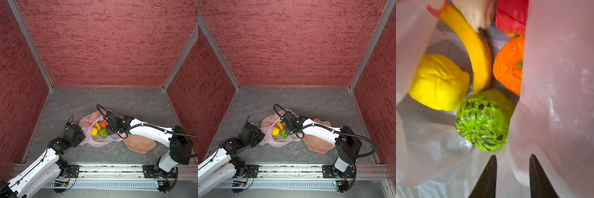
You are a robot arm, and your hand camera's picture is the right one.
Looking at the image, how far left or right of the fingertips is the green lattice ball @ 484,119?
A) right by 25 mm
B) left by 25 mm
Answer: B
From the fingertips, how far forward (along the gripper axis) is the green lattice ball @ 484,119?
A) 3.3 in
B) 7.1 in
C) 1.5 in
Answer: C
